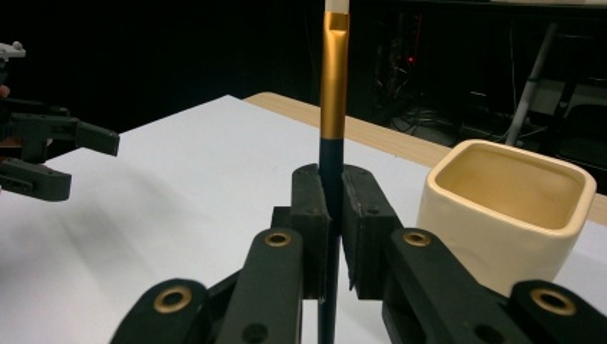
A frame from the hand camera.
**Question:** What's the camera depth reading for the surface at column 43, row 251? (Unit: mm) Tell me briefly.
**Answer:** Close to 321 millimetres.

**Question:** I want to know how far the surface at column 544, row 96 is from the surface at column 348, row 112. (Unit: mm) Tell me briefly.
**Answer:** Just about 890 millimetres.

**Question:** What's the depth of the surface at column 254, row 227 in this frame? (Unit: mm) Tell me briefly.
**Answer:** 333 millimetres from the camera.

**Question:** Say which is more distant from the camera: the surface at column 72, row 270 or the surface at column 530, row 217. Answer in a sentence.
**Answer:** The surface at column 72, row 270 is more distant.

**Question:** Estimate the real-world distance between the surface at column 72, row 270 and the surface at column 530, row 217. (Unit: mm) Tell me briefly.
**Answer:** 406 millimetres

